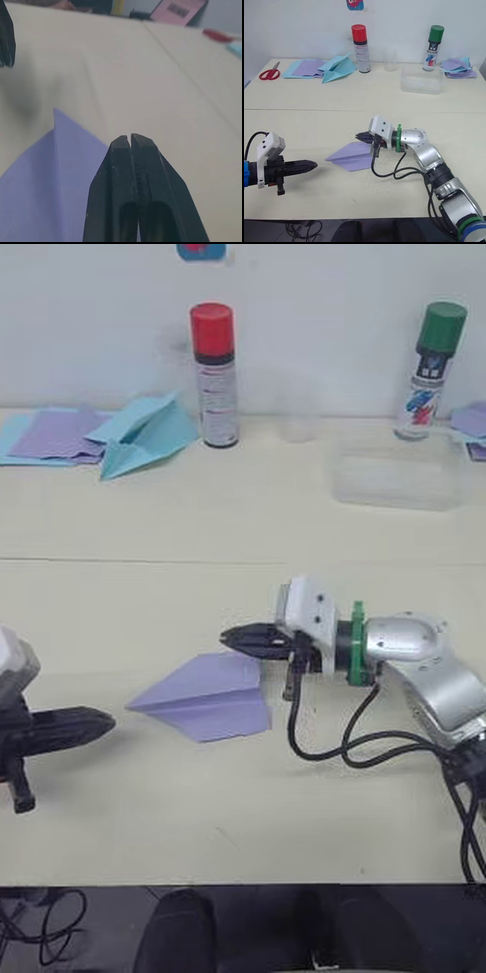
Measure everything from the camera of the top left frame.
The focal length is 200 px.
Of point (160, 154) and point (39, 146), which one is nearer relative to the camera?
point (160, 154)

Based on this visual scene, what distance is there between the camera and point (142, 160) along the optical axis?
70 millimetres

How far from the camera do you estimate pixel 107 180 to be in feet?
0.21

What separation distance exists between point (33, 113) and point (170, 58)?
1.043ft

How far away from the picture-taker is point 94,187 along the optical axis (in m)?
0.06

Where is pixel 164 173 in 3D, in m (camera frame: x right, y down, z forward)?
(0.014, 0.017, 0.066)

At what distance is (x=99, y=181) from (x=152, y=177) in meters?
0.02

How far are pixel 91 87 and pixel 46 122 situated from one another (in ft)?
0.30

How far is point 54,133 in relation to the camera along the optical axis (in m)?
0.19

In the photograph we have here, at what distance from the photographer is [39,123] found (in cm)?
20.7

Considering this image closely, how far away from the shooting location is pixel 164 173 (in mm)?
66

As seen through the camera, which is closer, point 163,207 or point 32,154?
point 163,207

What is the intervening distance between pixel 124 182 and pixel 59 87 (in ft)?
0.73

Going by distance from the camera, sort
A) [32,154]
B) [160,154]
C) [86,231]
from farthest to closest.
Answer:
[32,154] → [160,154] → [86,231]

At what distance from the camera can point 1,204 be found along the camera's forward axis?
0.463 ft

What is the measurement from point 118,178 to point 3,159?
0.473 ft

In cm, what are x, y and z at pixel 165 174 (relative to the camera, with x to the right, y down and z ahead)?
(1.4, 1.7, 6.6)

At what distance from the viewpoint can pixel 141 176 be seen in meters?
0.07

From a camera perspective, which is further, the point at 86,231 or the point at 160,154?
the point at 160,154

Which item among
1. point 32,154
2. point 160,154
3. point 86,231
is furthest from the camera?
point 32,154

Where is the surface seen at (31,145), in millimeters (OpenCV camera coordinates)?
(-85, 23, 183)

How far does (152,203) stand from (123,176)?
12mm

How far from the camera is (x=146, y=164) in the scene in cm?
6.8
